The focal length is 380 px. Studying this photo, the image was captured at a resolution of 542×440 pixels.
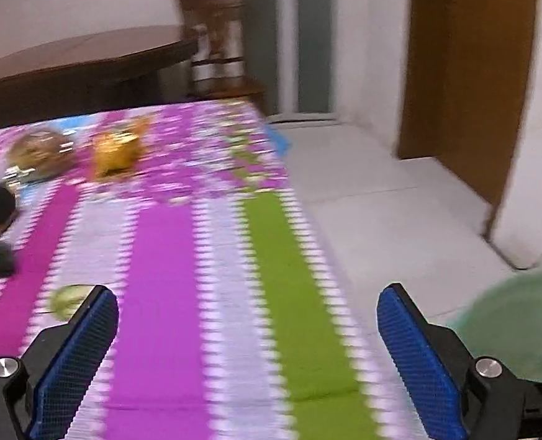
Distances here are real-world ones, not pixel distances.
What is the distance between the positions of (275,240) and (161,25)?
2075 millimetres

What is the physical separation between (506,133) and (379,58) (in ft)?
3.248

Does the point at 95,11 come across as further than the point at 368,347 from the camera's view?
Yes

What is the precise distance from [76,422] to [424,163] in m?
2.249

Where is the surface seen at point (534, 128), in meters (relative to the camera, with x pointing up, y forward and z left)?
(0.306, 1.127, -0.970)

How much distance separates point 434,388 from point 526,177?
1.485 meters

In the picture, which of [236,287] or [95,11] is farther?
[95,11]

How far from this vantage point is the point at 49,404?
0.065 m

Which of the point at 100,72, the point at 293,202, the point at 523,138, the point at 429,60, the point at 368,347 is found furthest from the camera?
the point at 429,60

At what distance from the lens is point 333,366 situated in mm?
200

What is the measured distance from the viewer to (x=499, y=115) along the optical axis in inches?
60.31

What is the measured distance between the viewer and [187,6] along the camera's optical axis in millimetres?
1920

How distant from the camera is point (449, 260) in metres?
1.414

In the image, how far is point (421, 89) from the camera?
1.943 metres

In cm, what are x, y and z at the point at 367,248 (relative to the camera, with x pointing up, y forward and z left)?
(-11.7, 149.5, -38.7)

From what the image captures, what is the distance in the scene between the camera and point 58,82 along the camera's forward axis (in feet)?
3.418

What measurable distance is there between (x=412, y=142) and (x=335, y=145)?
48.3 cm

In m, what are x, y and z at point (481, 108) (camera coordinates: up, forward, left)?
(0.534, 1.653, -1.067)

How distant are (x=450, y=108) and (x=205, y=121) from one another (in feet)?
5.934

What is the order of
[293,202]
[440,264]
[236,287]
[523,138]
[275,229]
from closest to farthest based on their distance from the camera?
[236,287], [275,229], [293,202], [523,138], [440,264]

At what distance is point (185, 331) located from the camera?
22.0 cm

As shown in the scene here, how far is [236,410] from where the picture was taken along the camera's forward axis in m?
0.176

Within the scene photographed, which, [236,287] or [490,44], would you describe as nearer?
[236,287]
